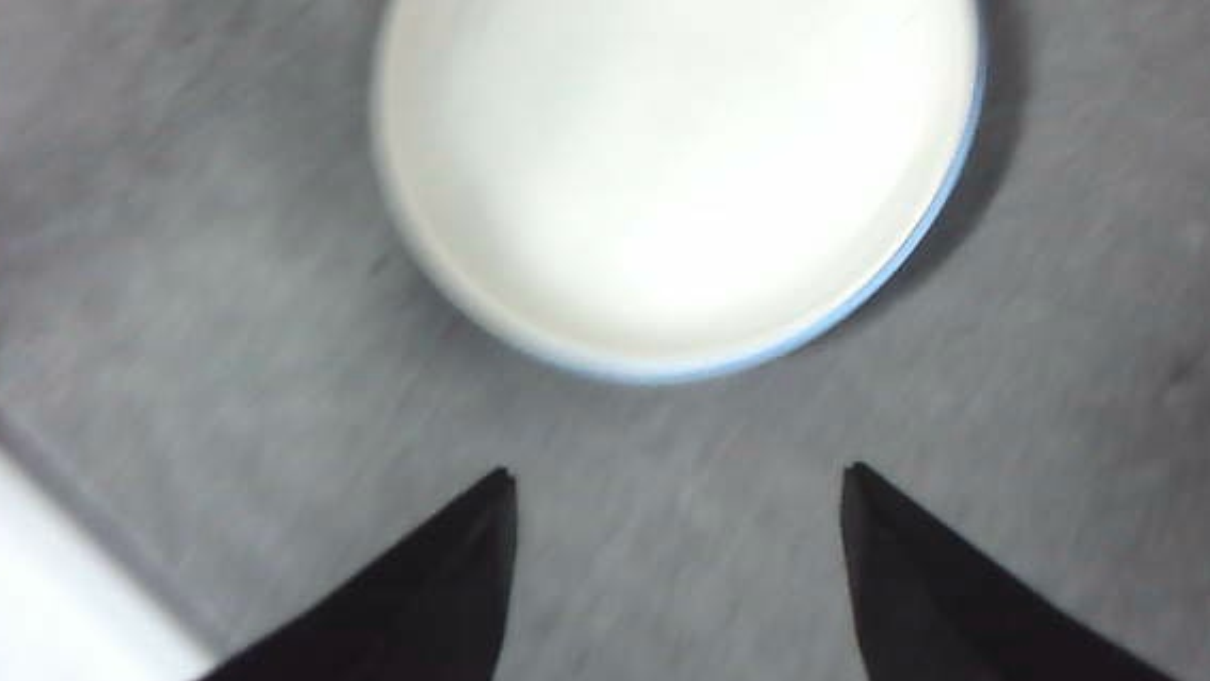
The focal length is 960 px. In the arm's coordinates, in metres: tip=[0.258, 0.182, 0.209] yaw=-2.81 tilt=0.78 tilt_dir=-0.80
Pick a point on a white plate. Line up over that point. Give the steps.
White plate: at (679, 88)
Going straight down, the gripper lands at: (914, 550)
Offset right in the picture ≈ -0.068 m
Offset up in the picture ≈ 0.157 m
Picture right, in the arm's axes = (cos(yaw), sin(yaw)) = (cos(-2.81), sin(-2.81)) = (-0.946, -0.326)
Picture up, in the arm's axes = (-sin(yaw), cos(yaw)) = (0.326, -0.946)
Move = offset right × picture right + offset up × picture up = -0.068 × (-0.946, -0.326) + 0.157 × (0.326, -0.946) = (0.116, -0.126) m
Goal = tip + move = (0.258, 0.182) + (0.116, -0.126) = (0.374, 0.056) m
Distance to move = √(0.116² + (-0.126)²) = 0.171 m
Lined up before moving (within 0.02 m)? 0.171 ≥ 0.02, so no
